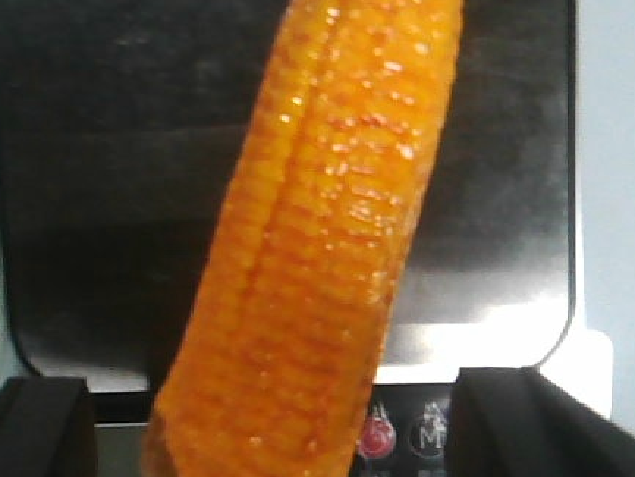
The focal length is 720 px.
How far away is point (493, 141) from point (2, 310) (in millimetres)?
126

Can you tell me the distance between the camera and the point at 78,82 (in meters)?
0.17

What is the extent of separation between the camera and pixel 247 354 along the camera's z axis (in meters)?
0.13

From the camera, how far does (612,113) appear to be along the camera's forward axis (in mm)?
203

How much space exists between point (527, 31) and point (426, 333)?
7.1 cm

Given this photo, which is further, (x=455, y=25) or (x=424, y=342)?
(x=424, y=342)

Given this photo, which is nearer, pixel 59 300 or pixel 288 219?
pixel 288 219

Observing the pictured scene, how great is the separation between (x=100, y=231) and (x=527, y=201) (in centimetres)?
9.9

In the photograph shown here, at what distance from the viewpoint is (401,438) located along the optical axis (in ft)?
0.62

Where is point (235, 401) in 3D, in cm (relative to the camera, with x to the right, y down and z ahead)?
(-1.5, 3.0, 13.4)

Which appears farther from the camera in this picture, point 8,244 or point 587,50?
point 587,50

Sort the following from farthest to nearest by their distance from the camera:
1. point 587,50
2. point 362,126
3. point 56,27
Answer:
point 587,50
point 56,27
point 362,126

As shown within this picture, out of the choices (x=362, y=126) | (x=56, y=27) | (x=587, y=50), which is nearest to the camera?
(x=362, y=126)

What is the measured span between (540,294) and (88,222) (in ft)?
0.35

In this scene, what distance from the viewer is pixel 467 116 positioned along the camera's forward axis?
16.6cm

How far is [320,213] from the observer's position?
0.424ft

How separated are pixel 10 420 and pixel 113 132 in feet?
0.29

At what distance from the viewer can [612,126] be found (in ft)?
0.67

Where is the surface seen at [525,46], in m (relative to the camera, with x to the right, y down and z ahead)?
(0.046, -0.042, 0.165)

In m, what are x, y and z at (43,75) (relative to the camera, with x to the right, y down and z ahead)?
(-0.064, -0.038, 0.165)

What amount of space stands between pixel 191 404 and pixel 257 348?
0.02 meters

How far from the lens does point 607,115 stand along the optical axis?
203mm

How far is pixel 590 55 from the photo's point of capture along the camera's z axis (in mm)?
202
